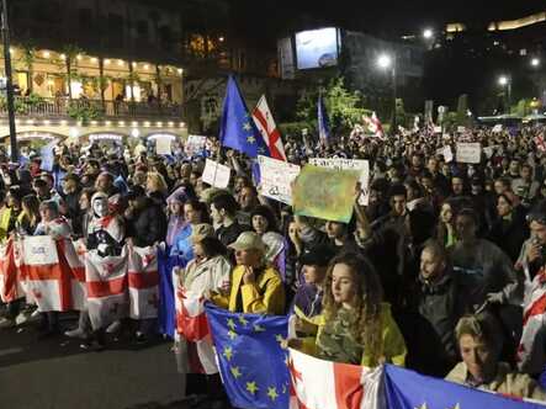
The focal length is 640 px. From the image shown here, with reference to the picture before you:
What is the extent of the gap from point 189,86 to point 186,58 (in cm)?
202

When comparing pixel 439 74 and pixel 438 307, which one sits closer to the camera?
pixel 438 307

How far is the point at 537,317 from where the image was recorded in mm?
4299

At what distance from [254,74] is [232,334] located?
4688 centimetres

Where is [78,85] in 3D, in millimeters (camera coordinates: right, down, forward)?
(-11371, -6948, 37791)

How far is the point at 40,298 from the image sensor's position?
7.90 m

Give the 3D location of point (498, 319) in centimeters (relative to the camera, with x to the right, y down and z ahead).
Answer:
(168, 86, 469)

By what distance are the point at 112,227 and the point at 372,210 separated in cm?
315

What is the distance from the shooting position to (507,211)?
7.39 m

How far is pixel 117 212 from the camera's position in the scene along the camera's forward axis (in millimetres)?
7794

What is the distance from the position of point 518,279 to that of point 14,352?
5.54 m

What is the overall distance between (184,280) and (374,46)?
70.9 m

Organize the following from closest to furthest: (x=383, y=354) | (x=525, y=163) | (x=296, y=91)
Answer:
1. (x=383, y=354)
2. (x=525, y=163)
3. (x=296, y=91)

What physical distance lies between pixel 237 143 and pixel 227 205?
2.21 metres

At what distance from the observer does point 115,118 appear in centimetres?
3732

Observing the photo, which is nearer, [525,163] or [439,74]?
[525,163]

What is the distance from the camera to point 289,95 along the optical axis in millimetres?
53443

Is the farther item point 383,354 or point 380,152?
point 380,152

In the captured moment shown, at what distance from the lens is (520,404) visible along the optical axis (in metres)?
3.14

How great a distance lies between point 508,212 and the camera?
24.2ft

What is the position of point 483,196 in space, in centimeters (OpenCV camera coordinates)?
(294, -11, 884)

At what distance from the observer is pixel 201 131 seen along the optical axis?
45527 millimetres

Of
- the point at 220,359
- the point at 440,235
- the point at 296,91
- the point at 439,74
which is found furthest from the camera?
the point at 439,74
